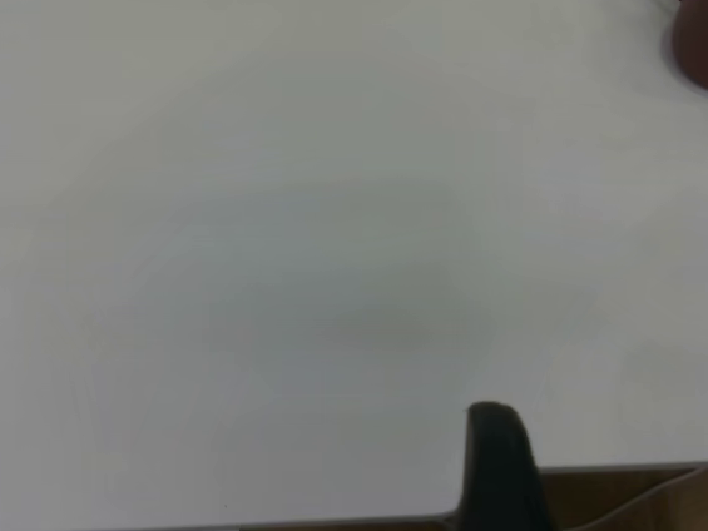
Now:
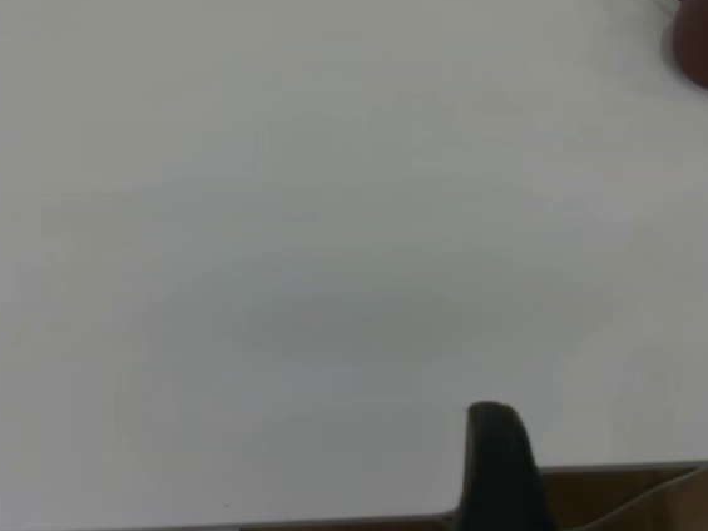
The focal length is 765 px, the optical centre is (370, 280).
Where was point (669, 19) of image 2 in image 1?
[669, 19]
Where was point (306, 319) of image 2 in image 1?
[305, 320]
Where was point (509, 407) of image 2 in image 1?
[509, 407]
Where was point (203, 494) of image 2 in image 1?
[202, 494]
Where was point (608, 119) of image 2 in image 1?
[608, 119]
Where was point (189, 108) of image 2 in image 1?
[189, 108]
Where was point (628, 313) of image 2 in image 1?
[627, 314]
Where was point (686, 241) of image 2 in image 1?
[685, 241]
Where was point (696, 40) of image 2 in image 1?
[695, 40]
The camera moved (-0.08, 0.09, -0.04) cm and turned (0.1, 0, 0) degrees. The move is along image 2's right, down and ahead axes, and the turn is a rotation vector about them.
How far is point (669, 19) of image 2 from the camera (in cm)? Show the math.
Match in image 1: (669, 19)
Lens distortion: small
Corrected for the turn = (669, 19) rotated by (-0.1, 0, 0) degrees = (669, 20)
Disparity in y = 20 - 19 = 1 px, too small to triangulate
Depth by eye: about 60.0 cm
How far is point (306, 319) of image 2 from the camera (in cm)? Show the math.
Match in image 1: (305, 320)
Lens distortion: small
Corrected for the turn = (305, 320) rotated by (-0.1, 0, 0) degrees = (305, 321)
Disparity in y = 321 - 319 = 2 px, too small to triangulate
Depth by eye: about 49.7 cm
